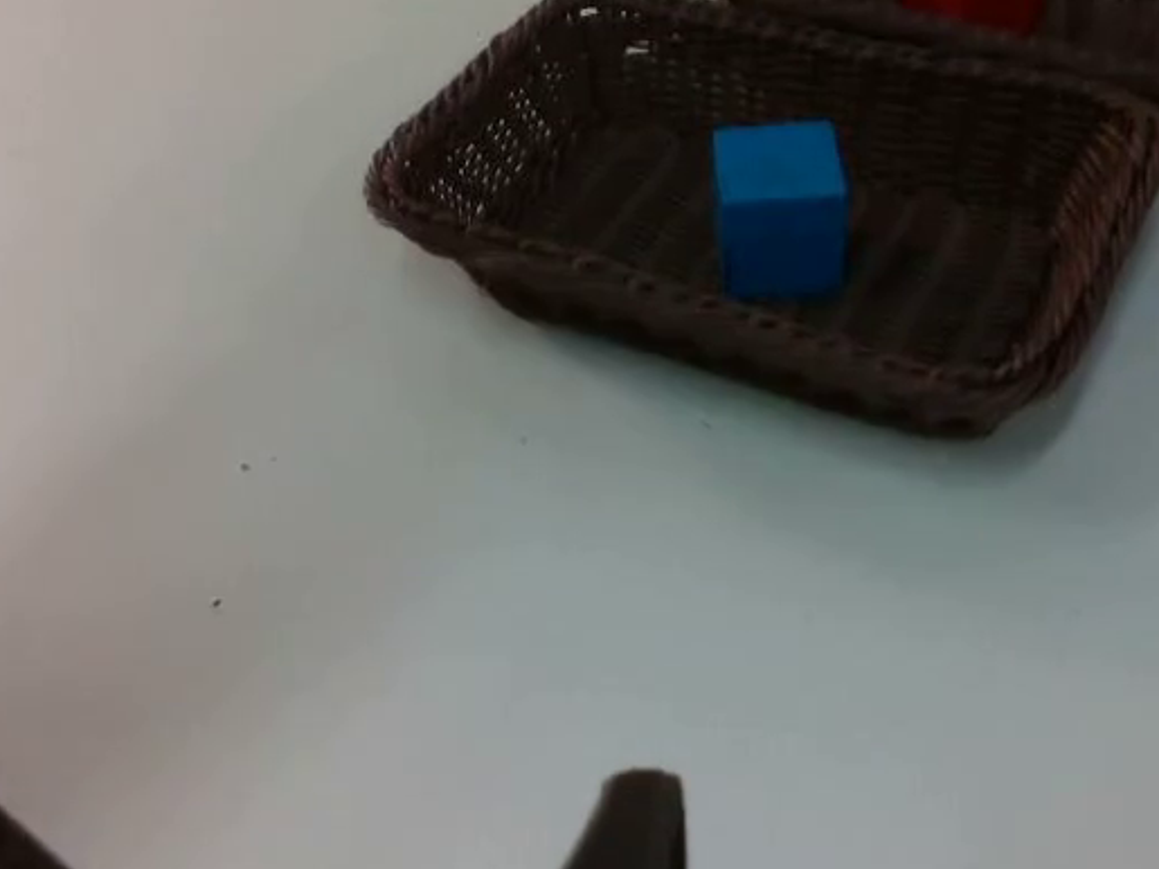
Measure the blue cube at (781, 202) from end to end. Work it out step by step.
Actual size ≈ 6.9 cm
Opposite edges: (777, 126), (787, 299)
Size in the image = √((787 − 777)² + (299 − 126)²) = 173 px
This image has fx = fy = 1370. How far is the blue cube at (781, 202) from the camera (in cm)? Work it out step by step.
Distance from the camera = focal length × actual size ÷ size in the image = 1370 × 6.9 ÷ 173 = 54.6 cm
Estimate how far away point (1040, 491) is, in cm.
50.6
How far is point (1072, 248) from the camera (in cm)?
55.4
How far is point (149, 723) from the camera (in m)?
0.460
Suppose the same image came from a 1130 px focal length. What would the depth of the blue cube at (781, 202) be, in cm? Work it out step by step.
Distance from the camera = focal length × actual size ÷ size in the image = 1130 × 6.9 ÷ 173 = 45.1 cm
